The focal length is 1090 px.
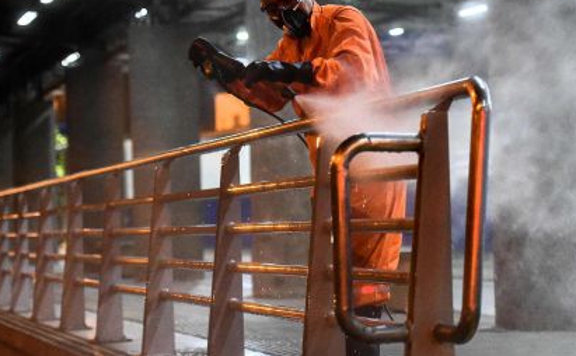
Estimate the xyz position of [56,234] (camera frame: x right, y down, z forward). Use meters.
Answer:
(-1.75, 0.43, 8.24)

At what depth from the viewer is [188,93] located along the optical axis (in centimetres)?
1908

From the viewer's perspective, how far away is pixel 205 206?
23023 millimetres

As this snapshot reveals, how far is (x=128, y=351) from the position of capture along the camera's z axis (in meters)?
6.32

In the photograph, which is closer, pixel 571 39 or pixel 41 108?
pixel 571 39

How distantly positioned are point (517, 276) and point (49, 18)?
16.0 m

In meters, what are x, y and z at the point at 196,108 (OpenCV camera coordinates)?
(-1.60, -1.22, 19.13)

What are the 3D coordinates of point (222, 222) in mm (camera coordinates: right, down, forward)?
(-297, 199, 4918)

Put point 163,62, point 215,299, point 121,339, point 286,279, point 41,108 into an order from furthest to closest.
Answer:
point 41,108 > point 163,62 > point 286,279 > point 121,339 > point 215,299

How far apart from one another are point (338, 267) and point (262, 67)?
1088 mm

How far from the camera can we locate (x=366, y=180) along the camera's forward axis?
3.71 metres

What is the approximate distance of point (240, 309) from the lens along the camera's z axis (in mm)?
4787

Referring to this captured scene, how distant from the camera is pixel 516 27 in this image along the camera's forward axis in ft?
26.5

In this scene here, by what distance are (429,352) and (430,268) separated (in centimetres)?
26

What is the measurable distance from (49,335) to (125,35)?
14789mm

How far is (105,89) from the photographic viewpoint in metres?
23.1

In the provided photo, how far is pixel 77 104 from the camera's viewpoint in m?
23.1

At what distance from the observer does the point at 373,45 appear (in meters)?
4.33

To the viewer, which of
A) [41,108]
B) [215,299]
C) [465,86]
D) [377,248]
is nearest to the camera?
[465,86]

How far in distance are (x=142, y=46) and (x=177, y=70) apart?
0.72 m

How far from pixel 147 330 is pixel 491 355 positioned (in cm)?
215

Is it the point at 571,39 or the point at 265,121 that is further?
the point at 265,121

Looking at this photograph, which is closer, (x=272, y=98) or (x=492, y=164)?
(x=272, y=98)
